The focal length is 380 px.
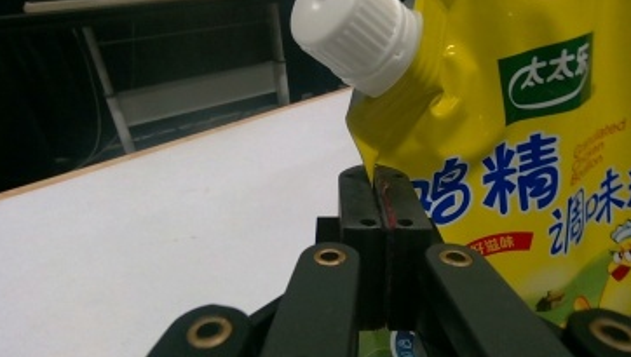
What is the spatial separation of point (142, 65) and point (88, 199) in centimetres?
133.3

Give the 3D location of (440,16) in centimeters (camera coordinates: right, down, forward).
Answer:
(3.1, -4.1, 9.3)

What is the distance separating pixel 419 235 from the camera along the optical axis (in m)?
0.078

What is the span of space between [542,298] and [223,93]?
1739mm

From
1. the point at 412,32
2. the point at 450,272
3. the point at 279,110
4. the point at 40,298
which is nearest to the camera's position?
the point at 450,272

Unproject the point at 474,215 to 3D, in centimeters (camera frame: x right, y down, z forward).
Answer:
(4.6, 1.0, 10.6)

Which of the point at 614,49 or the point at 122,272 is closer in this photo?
the point at 614,49

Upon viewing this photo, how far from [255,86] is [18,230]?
4.931 feet

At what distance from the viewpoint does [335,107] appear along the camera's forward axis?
54.3 centimetres

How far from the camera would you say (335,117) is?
0.510 m

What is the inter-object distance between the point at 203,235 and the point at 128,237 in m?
0.064

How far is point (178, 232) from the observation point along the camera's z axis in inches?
12.83

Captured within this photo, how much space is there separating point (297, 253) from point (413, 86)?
0.219m

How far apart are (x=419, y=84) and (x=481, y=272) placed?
4.9 cm

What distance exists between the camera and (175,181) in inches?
15.59

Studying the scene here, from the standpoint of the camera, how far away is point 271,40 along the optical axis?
1.705 meters

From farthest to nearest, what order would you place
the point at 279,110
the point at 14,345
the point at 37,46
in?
the point at 37,46 > the point at 279,110 > the point at 14,345

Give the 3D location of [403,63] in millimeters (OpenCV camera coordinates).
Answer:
(21, -28, 90)

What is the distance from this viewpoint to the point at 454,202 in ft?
0.347

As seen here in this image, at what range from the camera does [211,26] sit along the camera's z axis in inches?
62.18

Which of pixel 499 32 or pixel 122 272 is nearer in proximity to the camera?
pixel 499 32

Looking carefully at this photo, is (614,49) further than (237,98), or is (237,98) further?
(237,98)

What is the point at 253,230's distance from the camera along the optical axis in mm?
322
